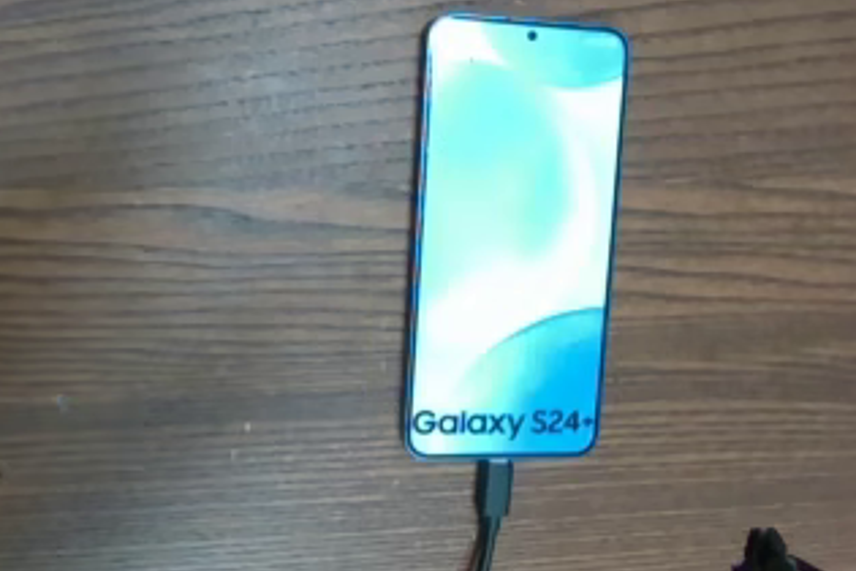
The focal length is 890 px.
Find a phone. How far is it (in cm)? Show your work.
Location: (525, 74)
Edges: (501, 455), (530, 21)
Apparent size = √((530 - 501)² + (455 - 21)²) = 435 px
Real size ≈ 15.6 cm
Distance = focal length × real size / apparent size = 890 × 15.6 / 435 = 31.9 cm
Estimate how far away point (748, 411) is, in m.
0.35
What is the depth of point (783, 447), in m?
0.36
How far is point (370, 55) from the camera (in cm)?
30.8
